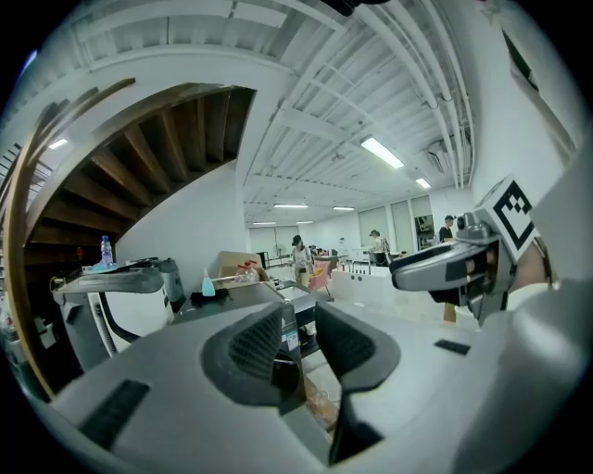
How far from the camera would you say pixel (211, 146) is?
1386 mm
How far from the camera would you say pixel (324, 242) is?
6537 mm
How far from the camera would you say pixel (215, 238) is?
1771 mm
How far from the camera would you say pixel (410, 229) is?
4855 mm
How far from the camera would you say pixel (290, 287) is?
1879 mm
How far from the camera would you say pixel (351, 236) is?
5947 mm
